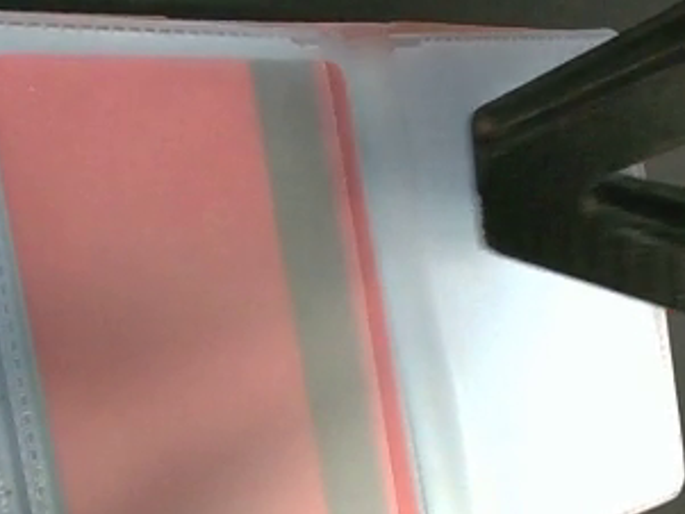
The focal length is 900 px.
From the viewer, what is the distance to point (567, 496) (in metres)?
0.161

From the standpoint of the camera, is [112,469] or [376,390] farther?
[376,390]

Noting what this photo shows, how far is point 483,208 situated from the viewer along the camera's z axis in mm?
119

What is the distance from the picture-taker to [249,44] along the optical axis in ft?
0.420

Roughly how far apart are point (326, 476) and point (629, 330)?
8.1 centimetres

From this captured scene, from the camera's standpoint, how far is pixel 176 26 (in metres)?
0.123

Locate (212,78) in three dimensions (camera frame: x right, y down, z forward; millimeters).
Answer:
(-17, -24, 124)

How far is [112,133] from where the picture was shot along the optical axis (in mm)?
114

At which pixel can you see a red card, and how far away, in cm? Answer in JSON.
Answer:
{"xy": [137, 419], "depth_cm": 11.2}

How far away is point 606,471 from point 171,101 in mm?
108

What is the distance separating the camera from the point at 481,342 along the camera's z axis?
0.153 metres

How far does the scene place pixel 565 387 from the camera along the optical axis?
6.48 inches

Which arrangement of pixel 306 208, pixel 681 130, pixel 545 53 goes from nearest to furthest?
pixel 681 130
pixel 306 208
pixel 545 53

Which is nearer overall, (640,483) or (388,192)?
(388,192)

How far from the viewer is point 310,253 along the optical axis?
0.430 feet

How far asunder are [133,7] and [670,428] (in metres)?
0.133

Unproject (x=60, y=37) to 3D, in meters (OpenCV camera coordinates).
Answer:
(-0.033, -0.026, 0.111)
